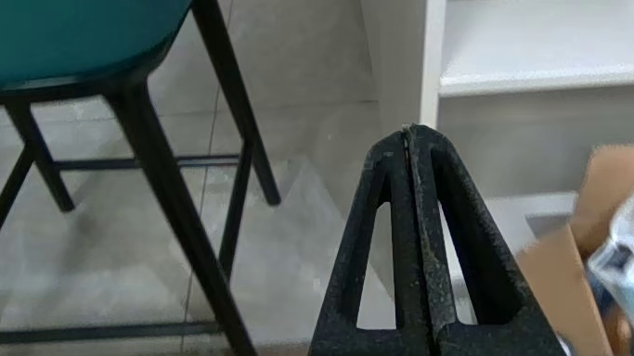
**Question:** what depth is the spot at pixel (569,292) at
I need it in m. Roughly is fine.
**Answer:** approximately 0.71 m

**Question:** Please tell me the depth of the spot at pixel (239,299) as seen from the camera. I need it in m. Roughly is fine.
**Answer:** approximately 1.01 m

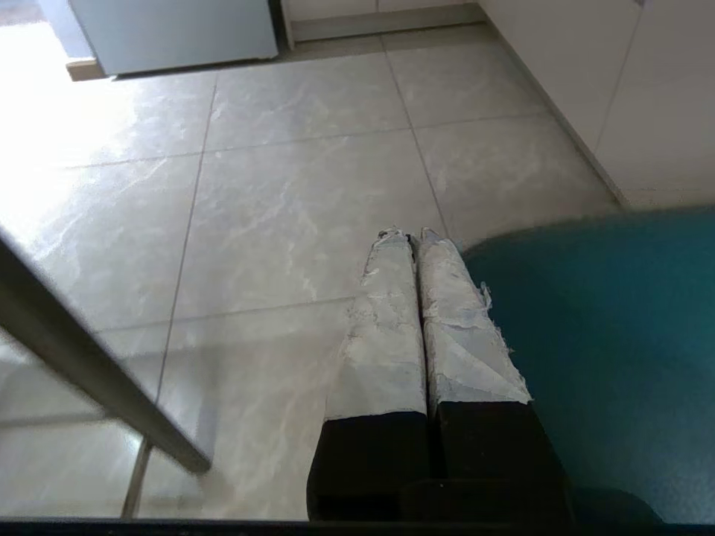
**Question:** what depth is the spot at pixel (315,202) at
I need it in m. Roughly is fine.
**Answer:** approximately 1.20 m

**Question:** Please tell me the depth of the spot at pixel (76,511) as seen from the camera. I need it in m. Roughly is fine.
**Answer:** approximately 0.74 m

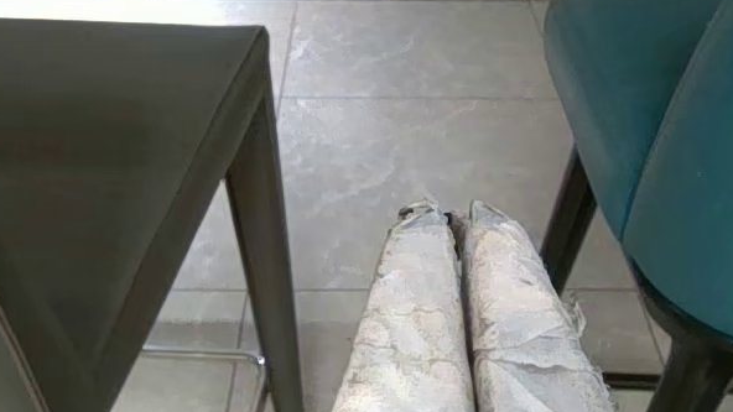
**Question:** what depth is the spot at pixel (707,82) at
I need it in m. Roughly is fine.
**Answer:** approximately 0.35 m

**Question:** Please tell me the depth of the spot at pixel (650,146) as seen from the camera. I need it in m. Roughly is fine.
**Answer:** approximately 0.45 m

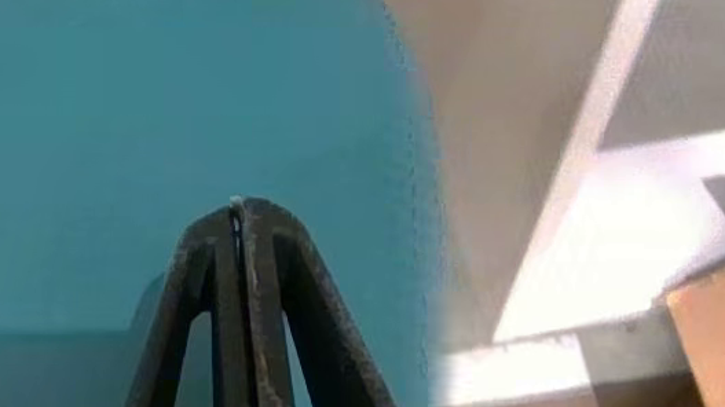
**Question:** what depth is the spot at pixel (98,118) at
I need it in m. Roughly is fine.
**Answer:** approximately 0.19 m

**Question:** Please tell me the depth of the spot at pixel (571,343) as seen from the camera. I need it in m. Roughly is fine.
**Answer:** approximately 0.82 m

